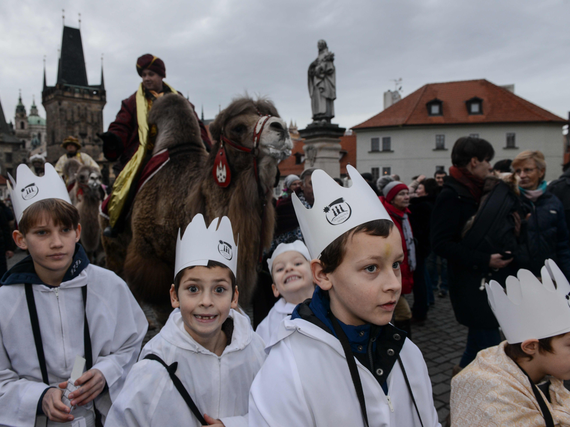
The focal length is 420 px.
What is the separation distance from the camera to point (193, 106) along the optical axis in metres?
4.80

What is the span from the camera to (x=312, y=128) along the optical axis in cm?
1338

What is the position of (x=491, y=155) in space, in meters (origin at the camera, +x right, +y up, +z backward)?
(1.80, 0.51, -3.75)

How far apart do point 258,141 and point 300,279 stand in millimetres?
1300

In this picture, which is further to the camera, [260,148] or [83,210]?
[83,210]

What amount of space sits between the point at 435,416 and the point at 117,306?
1.74 meters

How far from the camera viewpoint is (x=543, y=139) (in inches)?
1447

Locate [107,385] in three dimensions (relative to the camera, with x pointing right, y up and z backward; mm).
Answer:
(-935, -909, -2205)

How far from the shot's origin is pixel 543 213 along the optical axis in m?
3.90

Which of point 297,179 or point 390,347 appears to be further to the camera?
point 297,179

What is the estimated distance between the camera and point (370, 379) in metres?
1.42

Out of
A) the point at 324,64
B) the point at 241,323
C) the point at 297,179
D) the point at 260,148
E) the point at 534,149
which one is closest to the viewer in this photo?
the point at 241,323

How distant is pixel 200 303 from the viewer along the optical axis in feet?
6.50

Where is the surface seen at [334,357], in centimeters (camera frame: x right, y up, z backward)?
(16, -48, -143)

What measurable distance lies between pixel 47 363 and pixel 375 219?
1793 mm

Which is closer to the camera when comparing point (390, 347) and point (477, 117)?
point (390, 347)

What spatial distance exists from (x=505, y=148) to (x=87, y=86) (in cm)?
7249

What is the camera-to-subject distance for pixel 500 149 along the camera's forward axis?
36.9m

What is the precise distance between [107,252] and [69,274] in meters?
2.78

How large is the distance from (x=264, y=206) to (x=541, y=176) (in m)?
2.73

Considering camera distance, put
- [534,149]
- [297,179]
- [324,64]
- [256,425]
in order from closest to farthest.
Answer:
1. [256,425]
2. [297,179]
3. [324,64]
4. [534,149]

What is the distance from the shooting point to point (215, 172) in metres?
3.69

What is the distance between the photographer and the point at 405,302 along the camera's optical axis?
4.90 m
